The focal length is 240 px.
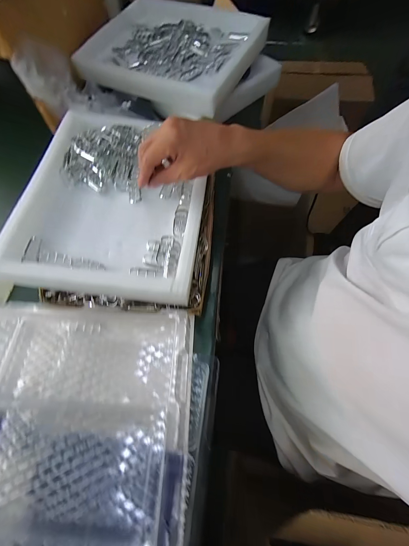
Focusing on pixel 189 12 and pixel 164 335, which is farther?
pixel 189 12

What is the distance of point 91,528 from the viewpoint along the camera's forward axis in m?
0.213

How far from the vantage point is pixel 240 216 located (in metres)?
0.896

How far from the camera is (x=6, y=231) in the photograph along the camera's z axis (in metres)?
0.343

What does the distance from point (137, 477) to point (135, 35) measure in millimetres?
863

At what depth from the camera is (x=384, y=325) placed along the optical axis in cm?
25.4

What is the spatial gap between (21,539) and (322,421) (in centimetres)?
35.5

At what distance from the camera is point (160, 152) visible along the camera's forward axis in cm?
31.4

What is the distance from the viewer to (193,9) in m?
0.590

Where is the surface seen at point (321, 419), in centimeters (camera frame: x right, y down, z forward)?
(15.9, 20.1, 31.8)

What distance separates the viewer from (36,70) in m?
0.434

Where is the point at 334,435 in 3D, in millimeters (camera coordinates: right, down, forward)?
(170, 214, 305)

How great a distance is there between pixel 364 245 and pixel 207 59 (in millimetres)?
528

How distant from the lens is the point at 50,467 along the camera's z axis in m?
0.232

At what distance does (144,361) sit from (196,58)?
62.8cm

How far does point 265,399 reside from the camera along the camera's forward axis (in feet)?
1.377

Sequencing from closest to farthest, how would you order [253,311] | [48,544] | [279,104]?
[48,544], [253,311], [279,104]

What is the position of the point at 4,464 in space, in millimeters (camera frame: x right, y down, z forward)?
(-211, 202, 233)

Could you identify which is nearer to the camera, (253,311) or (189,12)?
(189,12)

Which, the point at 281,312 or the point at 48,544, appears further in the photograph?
the point at 281,312

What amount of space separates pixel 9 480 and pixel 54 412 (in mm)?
69

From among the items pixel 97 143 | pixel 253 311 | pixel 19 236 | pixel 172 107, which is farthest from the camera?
pixel 253 311

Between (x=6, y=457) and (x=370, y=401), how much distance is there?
40.1 cm
